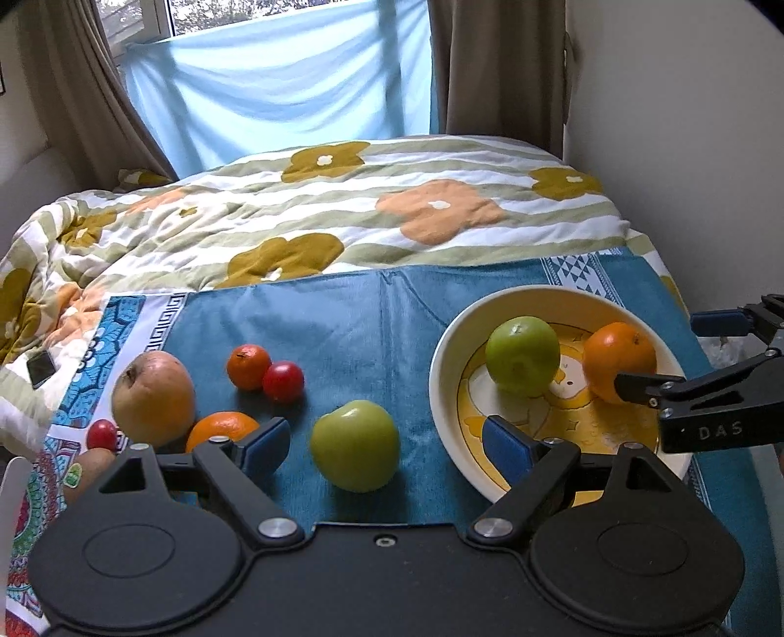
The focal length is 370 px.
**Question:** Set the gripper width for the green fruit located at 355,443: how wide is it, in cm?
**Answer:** I'd estimate 5.1 cm.

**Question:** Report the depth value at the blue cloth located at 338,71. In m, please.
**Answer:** It's 1.157 m away.

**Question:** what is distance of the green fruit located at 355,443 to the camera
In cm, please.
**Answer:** Approximately 19.4 cm.

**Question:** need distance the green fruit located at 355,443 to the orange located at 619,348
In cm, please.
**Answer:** 18.1 cm

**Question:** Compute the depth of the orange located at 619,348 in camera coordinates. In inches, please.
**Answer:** Its depth is about 8.3 in.

